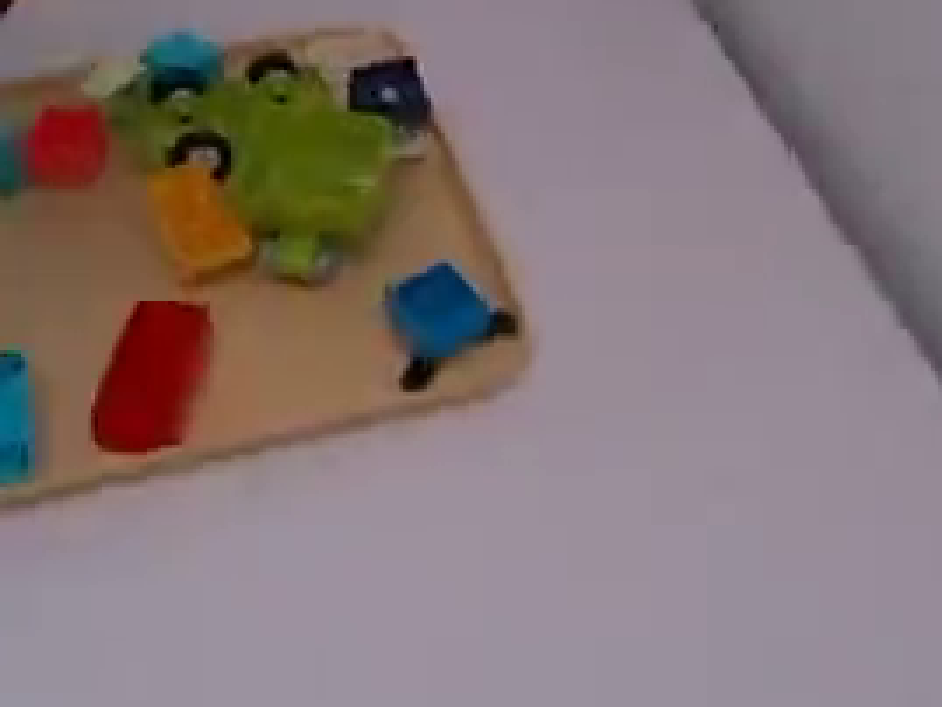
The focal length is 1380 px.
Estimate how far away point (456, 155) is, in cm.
68.5
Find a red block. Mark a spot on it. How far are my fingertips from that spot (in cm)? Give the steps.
Where the fingertips would meet: at (553, 652), depth: about 9.5 cm
Red block: at (162, 351), depth: about 56.3 cm
Forward = object depth - fingertip depth = 56.3 - 9.5 = 46.8 cm
Right of the fingertips: about -15.7 cm
Down from the fingertips: about 4.8 cm
Distance = sqrt(forward^2 + right^2 + down^2) = sqrt(46.8^2 + (-15.7)^2 + 4.8^2) = 49.6 cm
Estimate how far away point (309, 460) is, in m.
0.56
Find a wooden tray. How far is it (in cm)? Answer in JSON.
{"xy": [43, 271], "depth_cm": 62.4}
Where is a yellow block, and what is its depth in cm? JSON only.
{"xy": [201, 229], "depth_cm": 62.3}
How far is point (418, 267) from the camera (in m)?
0.63
